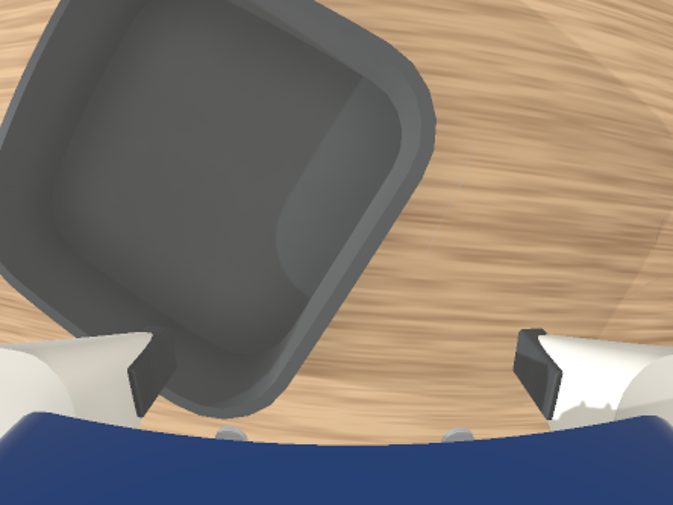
please estimate depth for point (11, 228)
221 millimetres

camera to the bin @ (202, 166) distance pls
257 millimetres

Checking: how far is point (484, 348) from my camera right now?
281 millimetres

Please report the distance between the lens and point (425, 250).
269 millimetres

How far into the scene is point (240, 393), counting from the camera?
229 millimetres

From the camera, how far is point (422, 120)?
184 millimetres

